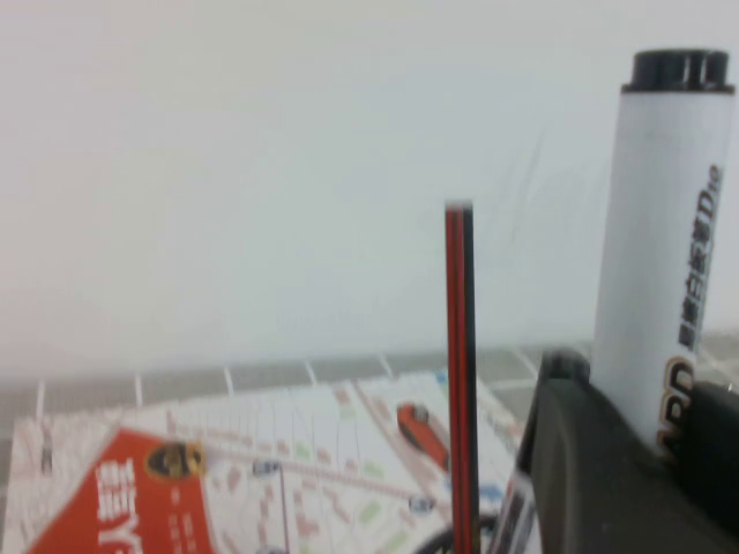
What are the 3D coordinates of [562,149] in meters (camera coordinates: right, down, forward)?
(0.117, -0.080, 0.411)

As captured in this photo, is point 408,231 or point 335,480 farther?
point 408,231

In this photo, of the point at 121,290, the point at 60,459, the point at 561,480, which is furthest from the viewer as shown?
the point at 121,290

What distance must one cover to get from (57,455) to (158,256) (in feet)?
0.351

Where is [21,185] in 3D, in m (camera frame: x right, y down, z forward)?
(-0.157, -0.047, 0.325)

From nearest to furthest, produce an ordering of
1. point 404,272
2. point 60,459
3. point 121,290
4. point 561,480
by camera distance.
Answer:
point 561,480
point 60,459
point 121,290
point 404,272

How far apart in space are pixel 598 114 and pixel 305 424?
242 millimetres

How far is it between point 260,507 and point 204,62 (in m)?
0.202

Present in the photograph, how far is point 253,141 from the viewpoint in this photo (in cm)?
35.0

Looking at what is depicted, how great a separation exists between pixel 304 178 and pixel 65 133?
115 millimetres

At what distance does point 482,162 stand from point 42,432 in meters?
0.272

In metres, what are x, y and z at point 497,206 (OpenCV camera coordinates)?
(0.080, -0.048, 0.416)

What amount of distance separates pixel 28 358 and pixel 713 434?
13.77 inches

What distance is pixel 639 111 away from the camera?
10.4 centimetres

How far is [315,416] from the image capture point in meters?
0.375

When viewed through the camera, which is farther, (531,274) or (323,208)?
(531,274)

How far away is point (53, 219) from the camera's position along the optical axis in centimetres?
33.8

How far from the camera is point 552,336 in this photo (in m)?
0.481

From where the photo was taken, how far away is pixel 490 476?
1.134 feet

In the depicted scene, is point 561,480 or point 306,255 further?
point 306,255

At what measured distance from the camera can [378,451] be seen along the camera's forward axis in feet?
1.145

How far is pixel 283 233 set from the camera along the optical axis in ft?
1.247

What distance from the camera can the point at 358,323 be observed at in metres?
0.426
